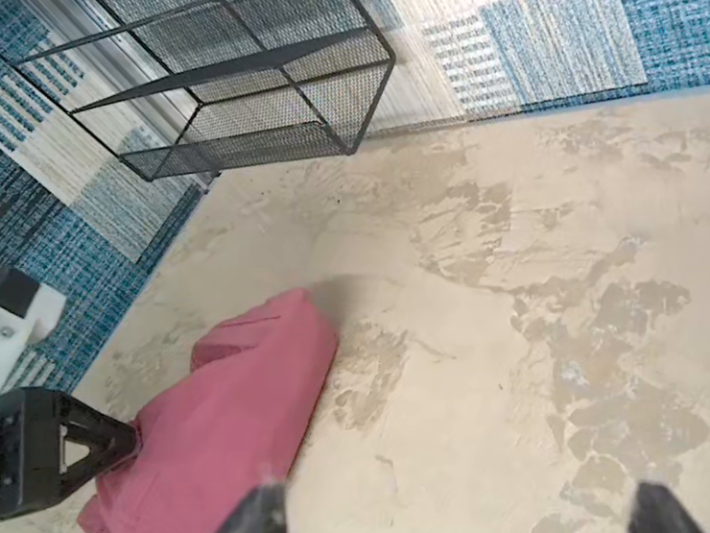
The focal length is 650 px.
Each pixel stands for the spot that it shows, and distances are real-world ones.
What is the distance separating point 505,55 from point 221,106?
380 mm

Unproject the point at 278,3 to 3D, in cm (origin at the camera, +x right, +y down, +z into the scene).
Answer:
(-7.7, -25.4, 65.5)

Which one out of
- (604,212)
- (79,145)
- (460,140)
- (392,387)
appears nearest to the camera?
(604,212)

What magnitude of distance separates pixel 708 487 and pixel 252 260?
0.506 metres

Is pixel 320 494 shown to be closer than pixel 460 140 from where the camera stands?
Yes

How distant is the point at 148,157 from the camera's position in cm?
79.2

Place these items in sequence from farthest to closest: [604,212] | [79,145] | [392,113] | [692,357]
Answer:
[79,145], [392,113], [604,212], [692,357]

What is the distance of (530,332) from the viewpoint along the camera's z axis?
0.459 m

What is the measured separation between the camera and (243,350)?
536 mm

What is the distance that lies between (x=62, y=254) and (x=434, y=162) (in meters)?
0.479

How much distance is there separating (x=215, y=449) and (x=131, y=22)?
0.464m

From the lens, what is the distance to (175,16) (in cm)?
73.4

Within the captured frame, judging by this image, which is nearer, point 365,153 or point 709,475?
point 709,475

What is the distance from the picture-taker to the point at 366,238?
63.6 centimetres

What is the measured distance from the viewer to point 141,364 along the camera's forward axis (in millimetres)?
733

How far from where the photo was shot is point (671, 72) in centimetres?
52.0

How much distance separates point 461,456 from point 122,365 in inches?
17.43

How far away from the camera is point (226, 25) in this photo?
2.348ft

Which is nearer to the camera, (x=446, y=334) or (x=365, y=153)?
(x=446, y=334)

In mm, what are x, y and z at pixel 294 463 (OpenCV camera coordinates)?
(-41, 134, 528)

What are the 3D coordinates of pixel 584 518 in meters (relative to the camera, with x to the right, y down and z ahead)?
(0.130, 0.130, 0.370)

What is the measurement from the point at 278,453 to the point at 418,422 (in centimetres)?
10.8

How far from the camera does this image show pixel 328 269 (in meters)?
0.642
